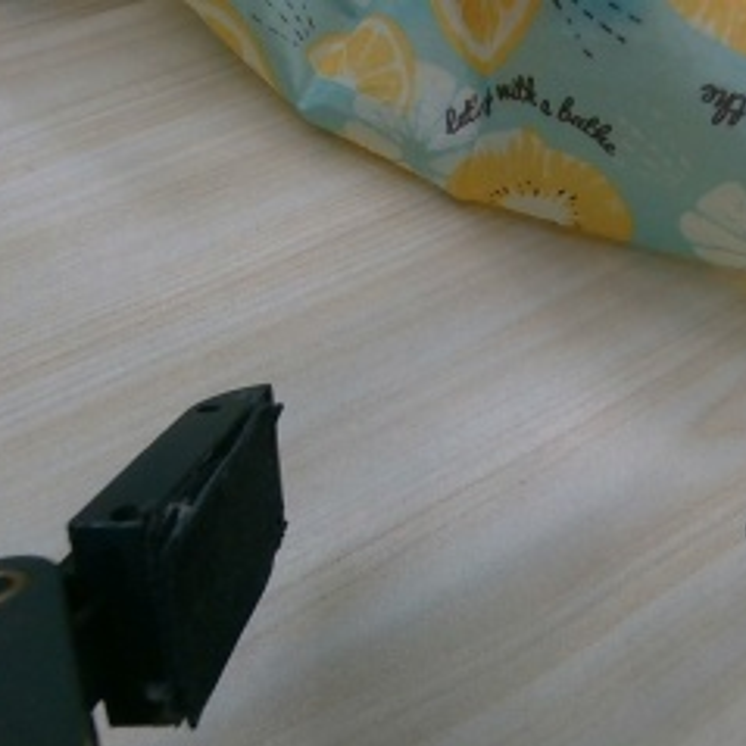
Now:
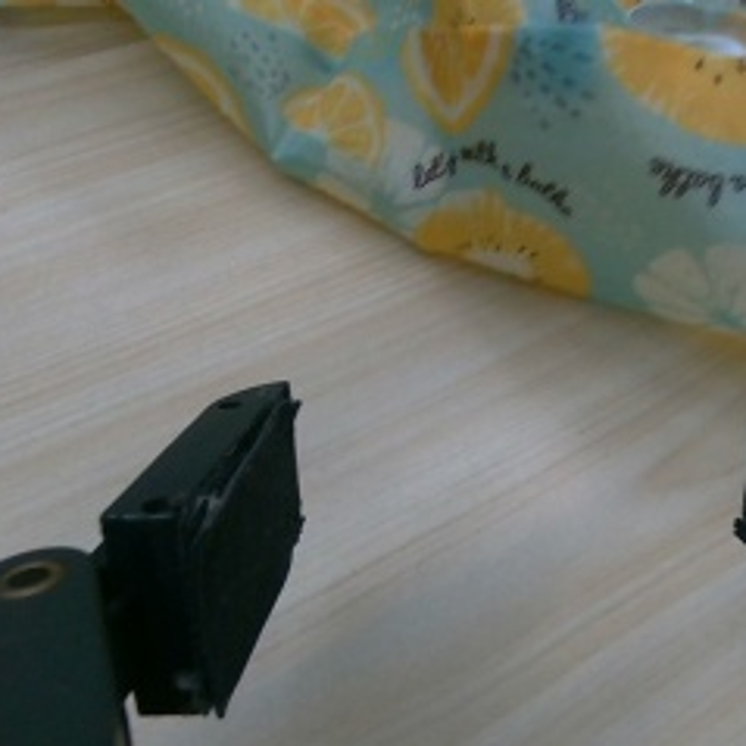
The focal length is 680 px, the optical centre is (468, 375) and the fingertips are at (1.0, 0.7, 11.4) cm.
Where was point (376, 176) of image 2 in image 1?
[406, 122]
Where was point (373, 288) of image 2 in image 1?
[407, 239]
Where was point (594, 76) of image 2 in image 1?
out of view
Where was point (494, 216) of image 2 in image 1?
[532, 158]
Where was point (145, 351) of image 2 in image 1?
[177, 307]
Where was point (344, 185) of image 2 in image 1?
[374, 133]
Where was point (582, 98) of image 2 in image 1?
[628, 22]
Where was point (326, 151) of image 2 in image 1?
[354, 98]
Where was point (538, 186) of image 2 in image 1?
[580, 122]
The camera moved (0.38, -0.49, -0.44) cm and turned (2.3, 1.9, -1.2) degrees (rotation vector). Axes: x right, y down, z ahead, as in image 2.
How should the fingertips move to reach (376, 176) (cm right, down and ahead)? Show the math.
Match in image 1: (406, 122)
Lens distortion: small
Corrected for the turn = (406, 122) rotated by (-2.3, -1.9, 1.2) degrees = (389, 150)
Shift in y = 150 - 176 = -26 px
Pixels from centre = 150 - 375 = -225 px
Depth = (focal length * move down - pixels from centre * move ahead) / shift = (680 * (-0.49) - (-225) * (-0.44)) / (-26) = (-333.2 - 99) / (-26) = -432.2 / (-26) = 16.6 cm
Right of the camera = (x - centre x) * depth / focal length = (376 - 468) * 16.6 / 680 = -2.2 cm
Down from the camera = (y - centre y) * depth / focal length = (176 - 375) * 16.6 / 680 = -4.9 cm
From the fingertips = (right, down, depth) - fingertips = (-2.2, -4.9, 16.6) - (1.0, 0.7, 11.4) = (-3.2, -5.6, 5.2) cm
Would closing now pinch that exact spot? no
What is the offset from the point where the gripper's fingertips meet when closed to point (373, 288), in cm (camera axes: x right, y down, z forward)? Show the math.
Match in image 1: (407, 239)
Lens distortion: small
Corrected for the turn = (407, 239) rotated by (-2.3, -1.9, 1.2) degrees = (387, 265)
Shift in y = 265 - 288 = -23 px
Pixels from centre = 265 - 375 = -110 px
Depth = (focal length * move down - pixels from centre * move ahead) / shift = (680 * (-0.49) - (-110) * (-0.44)) / (-23) = (-333.2 - 48.4) / (-23) = -381.6 / (-23) = 16.6 cm
Right of the camera = (x - centre x) * depth / focal length = (373 - 468) * 16.6 / 680 = -2.3 cm
Down from the camera = (y - centre y) * depth / focal length = (288 - 375) * 16.6 / 680 = -2.1 cm
From the fingertips = (right, down, depth) - fingertips = (-2.3, -2.1, 16.6) - (1.0, 0.7, 11.4) = (-3.3, -2.8, 5.2) cm
Would closing now pinch that exact spot? no
